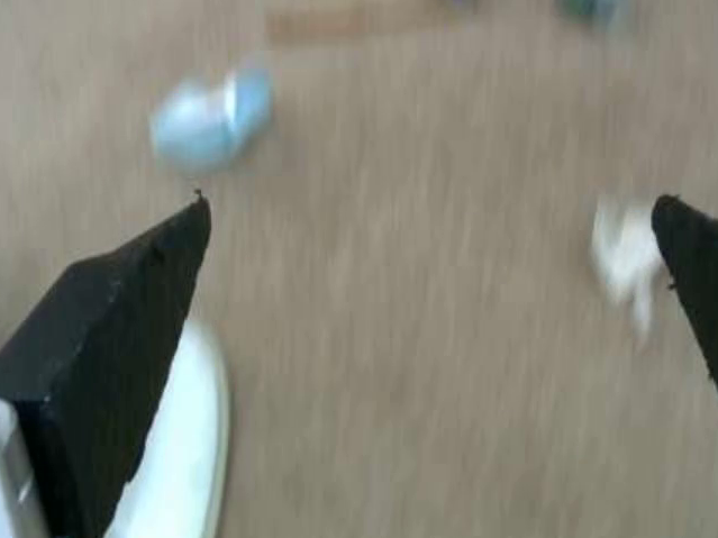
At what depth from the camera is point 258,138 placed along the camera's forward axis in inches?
21.60

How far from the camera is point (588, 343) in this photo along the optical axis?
40.9cm

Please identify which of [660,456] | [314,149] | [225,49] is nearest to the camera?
[660,456]

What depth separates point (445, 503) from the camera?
0.367 m

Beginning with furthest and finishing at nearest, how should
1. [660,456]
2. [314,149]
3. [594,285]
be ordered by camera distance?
[314,149], [594,285], [660,456]

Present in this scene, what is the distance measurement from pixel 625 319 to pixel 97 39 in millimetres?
629

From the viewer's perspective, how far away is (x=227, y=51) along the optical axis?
623 millimetres

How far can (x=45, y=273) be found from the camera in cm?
49.2

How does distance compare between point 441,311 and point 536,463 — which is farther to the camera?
point 441,311

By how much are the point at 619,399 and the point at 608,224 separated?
115 millimetres

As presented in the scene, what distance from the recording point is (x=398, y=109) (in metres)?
0.551

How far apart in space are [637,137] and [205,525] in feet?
1.490

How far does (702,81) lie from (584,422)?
0.338 m

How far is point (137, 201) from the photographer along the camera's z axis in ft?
1.718

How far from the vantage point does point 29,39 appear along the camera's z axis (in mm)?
670

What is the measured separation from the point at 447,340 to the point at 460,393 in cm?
3.5

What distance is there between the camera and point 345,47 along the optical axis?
1.990 feet

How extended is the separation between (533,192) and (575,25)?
0.212 metres

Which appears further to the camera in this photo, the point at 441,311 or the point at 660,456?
the point at 441,311

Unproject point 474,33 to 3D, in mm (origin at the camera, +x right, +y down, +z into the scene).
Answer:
(134, -205, 600)

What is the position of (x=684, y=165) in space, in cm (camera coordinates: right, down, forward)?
(30.7, -7.3, 48.1)

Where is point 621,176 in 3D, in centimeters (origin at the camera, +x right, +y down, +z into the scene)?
(24.5, -6.4, 48.0)

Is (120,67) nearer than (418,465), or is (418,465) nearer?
(418,465)
